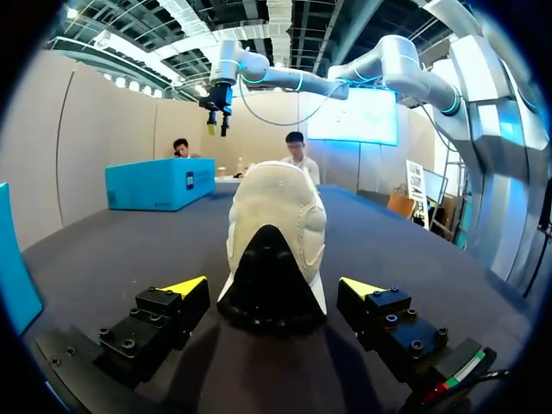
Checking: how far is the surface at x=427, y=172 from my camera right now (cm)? about 186.3 cm
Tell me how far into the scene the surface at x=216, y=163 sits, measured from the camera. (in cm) about 259.0 cm
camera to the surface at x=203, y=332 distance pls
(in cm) about 11.2 cm
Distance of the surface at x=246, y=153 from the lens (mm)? about 2442 mm
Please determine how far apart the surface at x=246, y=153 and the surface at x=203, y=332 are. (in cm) about 251.9 cm
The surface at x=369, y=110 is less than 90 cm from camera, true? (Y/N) N
